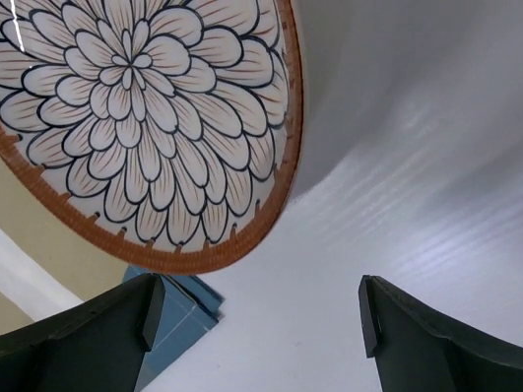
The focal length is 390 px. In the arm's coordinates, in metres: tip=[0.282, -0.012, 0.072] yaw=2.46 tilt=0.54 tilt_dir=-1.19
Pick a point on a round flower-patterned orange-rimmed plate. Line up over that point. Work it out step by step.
Round flower-patterned orange-rimmed plate: pixel (146, 117)
Going straight down, the gripper lands at: (320, 210)
Offset right in the picture: about -0.097 m
Offset up in the picture: about 0.034 m
Picture right, in the arm's axes = (cos(yaw), sin(yaw)) = (cos(2.46), sin(2.46)) = (-0.777, 0.630)
Picture up, in the arm's axes = (-sin(yaw), cos(yaw)) = (-0.630, -0.777)
Move = offset right * picture right + offset up * picture up = -0.097 * (-0.777, 0.630) + 0.034 * (-0.630, -0.777) = (0.054, -0.088) m
Target = tip + move = (0.282, -0.012) + (0.054, -0.088) = (0.336, -0.100) m
Distance to move = sqrt(0.054^2 + (-0.088)^2) = 0.103 m
Lined up before moving (within 0.02 m)? 0.103 >= 0.02, so no
